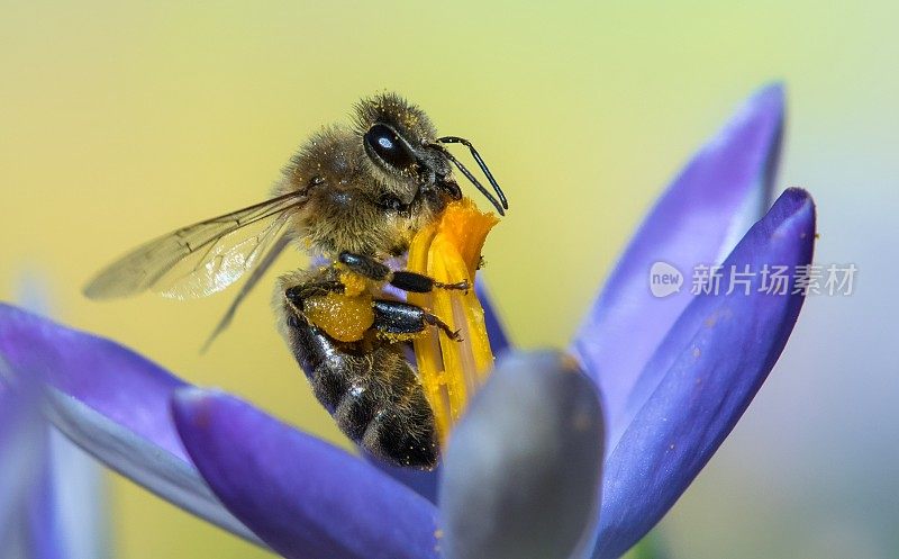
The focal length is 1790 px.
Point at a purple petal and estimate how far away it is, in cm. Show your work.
Location: (682, 244)
Opposite edges: (595, 376), (780, 86)
Span in pixels = sqrt((780 - 595)**2 + (376 - 86)**2) = 344 px
True span ~ 1.2 cm
Distance = focal length * true span / span in pixels = 1790 * 1.2 / 344 = 6.2 cm
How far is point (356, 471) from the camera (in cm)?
4.9
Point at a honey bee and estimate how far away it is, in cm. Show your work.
Location: (351, 235)
Opposite edges: (337, 424), (364, 100)
Span in pixels = sqrt((364 - 337)**2 + (424 - 100)**2) = 325 px
True span ~ 1.0 cm
Distance = focal length * true span / span in pixels = 1790 * 1.0 / 325 = 5.5 cm
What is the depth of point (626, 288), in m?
0.066
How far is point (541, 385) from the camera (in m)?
0.046
